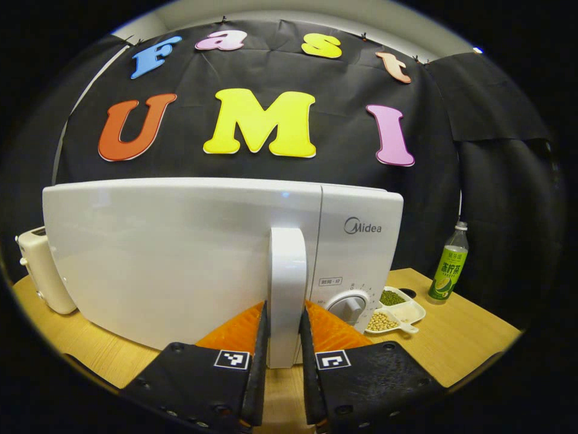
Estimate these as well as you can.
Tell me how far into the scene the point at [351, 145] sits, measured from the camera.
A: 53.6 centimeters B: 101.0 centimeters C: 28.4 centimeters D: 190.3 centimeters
A: 53.6 centimeters
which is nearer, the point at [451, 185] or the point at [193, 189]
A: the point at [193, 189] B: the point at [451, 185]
A: the point at [193, 189]
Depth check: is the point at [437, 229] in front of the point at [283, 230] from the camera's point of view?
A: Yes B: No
B: No
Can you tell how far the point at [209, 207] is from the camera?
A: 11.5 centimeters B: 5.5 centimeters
A: 11.5 centimeters
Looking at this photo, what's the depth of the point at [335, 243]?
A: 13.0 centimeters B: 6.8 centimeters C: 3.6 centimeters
A: 13.0 centimeters
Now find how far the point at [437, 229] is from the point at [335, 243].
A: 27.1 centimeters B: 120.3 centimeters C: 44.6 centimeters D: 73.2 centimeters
D: 73.2 centimeters
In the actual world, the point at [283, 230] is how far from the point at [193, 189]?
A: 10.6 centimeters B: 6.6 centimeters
B: 6.6 centimeters
